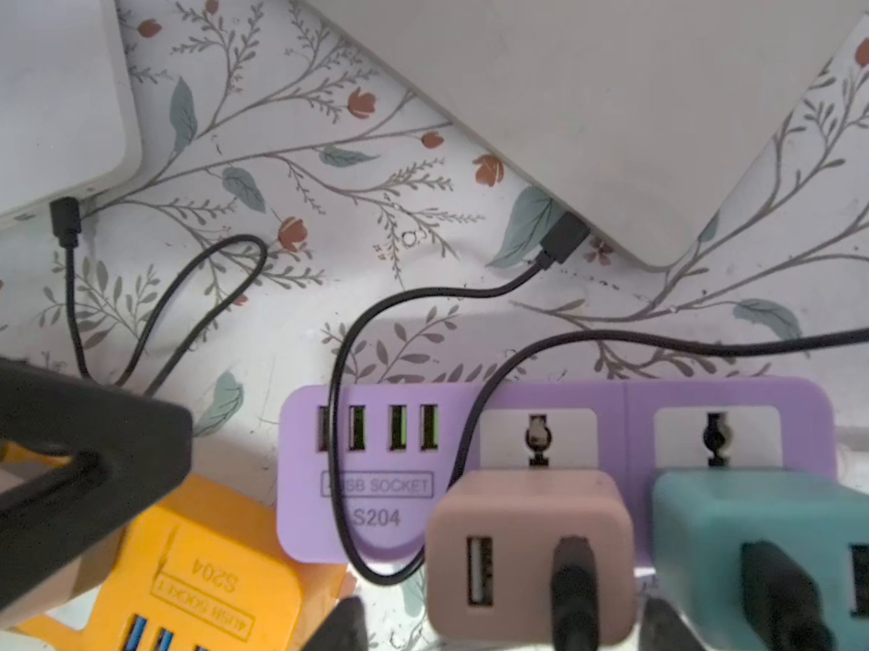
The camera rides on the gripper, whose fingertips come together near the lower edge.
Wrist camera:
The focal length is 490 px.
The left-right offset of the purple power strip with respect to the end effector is 0.03 m left.
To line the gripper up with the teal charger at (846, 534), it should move 0.07 m right and 0.02 m up.
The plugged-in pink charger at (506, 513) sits 0.02 m from the gripper's fingertips.
